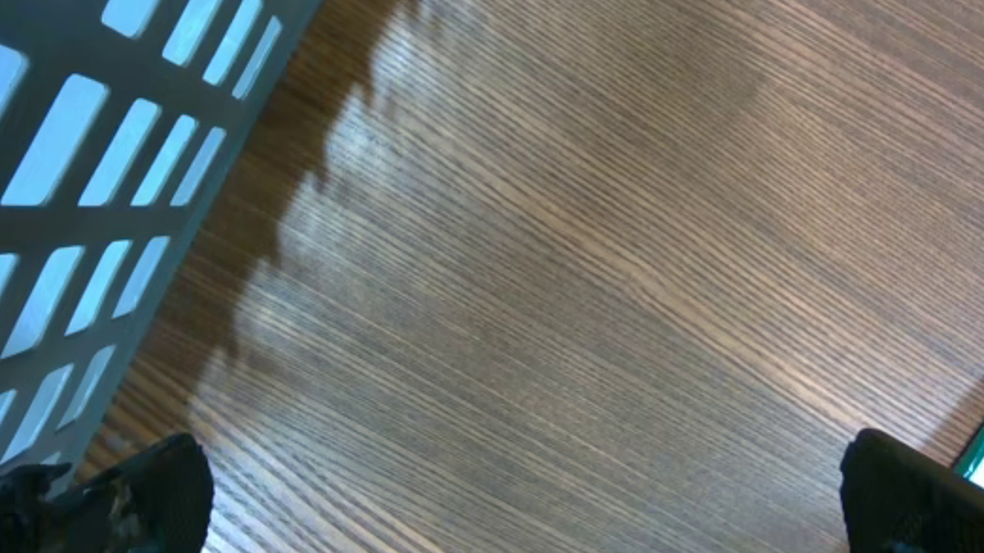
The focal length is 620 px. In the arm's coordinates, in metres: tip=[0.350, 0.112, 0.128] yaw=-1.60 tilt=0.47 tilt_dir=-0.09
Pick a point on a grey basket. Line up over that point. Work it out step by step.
Grey basket: at (116, 19)
Spot straight below the gripper: (515, 344)
Offset right in the image: about -0.088 m
Offset up in the image: about 0.082 m
Image right, in the arm's axes = (cos(yaw), sin(yaw)) = (cos(-1.60), sin(-1.60)) = (-0.029, -1.000)
Image up, in the arm's axes = (-sin(yaw), cos(yaw)) = (1.000, -0.029)
Move = offset right * image right + offset up * image up = -0.088 * (-0.029, -1.000) + 0.082 * (1.000, -0.029) = (0.085, 0.086) m
Goal = tip + move = (0.350, 0.112) + (0.085, 0.086) = (0.435, 0.198) m
Length of the move = sqrt(0.085^2 + 0.086^2) = 0.121 m
Lined up to begin with (within 0.02 m)? 0.121 >= 0.02, so no
